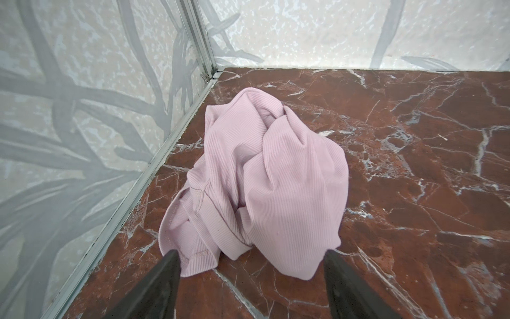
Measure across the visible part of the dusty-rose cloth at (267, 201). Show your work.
Real span ≈ 15.8 cm
Opposite edges: (189, 170), (338, 229)
Span in the image = sqrt((338 - 189)^2 + (229 - 170)^2) = 160 px
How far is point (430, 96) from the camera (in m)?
0.289
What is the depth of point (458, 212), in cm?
19.1
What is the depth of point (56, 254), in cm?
24.4
